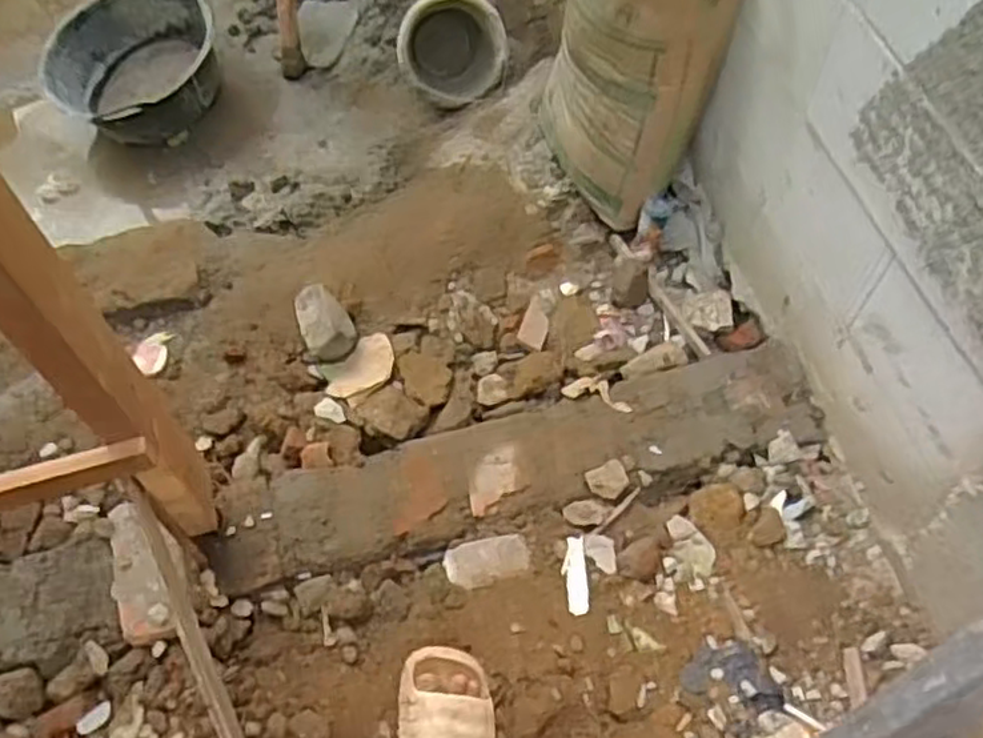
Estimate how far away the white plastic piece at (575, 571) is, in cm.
136.3
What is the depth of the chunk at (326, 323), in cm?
163.0
